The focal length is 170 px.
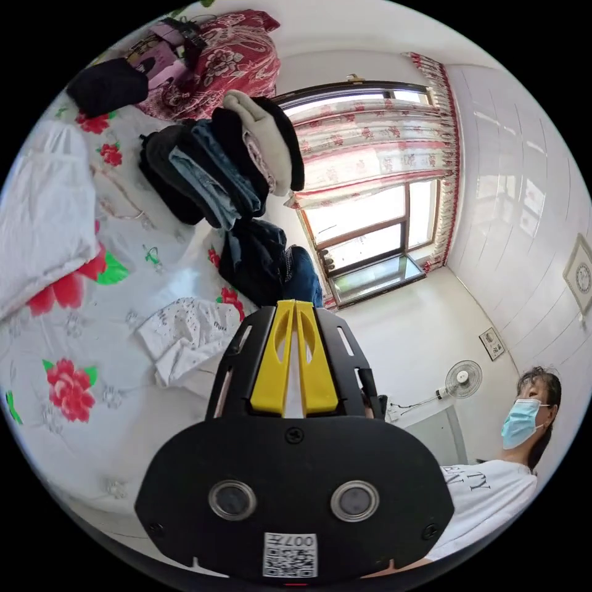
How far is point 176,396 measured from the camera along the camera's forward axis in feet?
0.933

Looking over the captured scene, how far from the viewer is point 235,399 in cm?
6.1

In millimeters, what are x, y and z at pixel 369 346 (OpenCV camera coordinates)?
(1038, 650, 2347)

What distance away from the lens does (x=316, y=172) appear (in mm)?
1471

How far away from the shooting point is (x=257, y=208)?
1.859 ft

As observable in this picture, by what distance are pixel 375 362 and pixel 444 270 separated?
215.4 cm

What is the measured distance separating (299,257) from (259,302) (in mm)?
302

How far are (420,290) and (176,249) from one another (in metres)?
3.140

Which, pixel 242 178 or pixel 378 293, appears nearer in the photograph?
pixel 242 178

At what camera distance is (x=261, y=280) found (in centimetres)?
75.4

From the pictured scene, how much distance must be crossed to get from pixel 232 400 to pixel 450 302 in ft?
10.833

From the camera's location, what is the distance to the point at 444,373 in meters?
1.783

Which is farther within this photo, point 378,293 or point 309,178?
point 378,293

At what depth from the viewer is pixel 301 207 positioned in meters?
1.688

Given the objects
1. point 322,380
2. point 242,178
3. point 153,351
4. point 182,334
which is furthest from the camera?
point 242,178

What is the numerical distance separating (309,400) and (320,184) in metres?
1.977

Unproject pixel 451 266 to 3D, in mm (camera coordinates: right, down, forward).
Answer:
(2759, -631, 2372)

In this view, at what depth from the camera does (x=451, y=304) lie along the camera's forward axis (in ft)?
7.152

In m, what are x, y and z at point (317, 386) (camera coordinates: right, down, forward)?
(0.008, 0.036, 0.068)

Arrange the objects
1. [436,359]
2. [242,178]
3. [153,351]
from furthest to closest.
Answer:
1. [436,359]
2. [242,178]
3. [153,351]

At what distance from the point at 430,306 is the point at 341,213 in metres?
1.978

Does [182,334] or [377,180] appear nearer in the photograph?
[182,334]

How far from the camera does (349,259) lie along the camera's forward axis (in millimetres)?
2649
